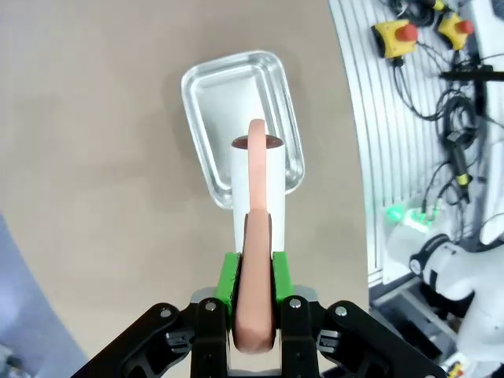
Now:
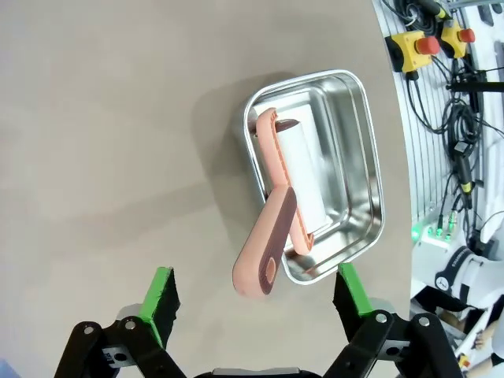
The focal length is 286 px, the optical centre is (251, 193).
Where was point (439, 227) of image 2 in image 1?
[423, 212]
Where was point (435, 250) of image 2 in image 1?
[413, 233]
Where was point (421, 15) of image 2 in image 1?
[419, 7]
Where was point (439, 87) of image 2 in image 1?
[435, 77]
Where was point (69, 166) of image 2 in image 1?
[84, 114]
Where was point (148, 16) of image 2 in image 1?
[137, 20]
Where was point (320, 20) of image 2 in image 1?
[268, 15]
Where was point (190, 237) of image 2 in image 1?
[157, 167]
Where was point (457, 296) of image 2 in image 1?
[428, 282]
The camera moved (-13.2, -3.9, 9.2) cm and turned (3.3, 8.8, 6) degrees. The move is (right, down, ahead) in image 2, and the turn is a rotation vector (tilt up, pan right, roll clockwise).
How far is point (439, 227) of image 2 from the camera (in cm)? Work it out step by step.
Match in image 1: (423, 212)
Lens distortion: too large to triangulate
Depth by eye ≈ 61.0 cm
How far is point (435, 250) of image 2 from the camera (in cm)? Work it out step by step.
Match in image 1: (413, 233)
Lens distortion: too large to triangulate
Depth by eye ≈ 58.3 cm
